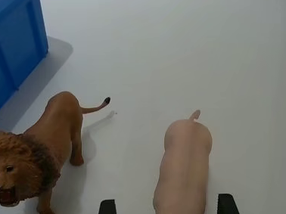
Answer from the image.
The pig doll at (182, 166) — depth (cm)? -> 16.8 centimeters
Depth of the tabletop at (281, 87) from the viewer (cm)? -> 28.2 centimeters
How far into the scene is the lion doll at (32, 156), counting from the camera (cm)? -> 13.9 centimeters
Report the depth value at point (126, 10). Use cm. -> 35.8 centimeters
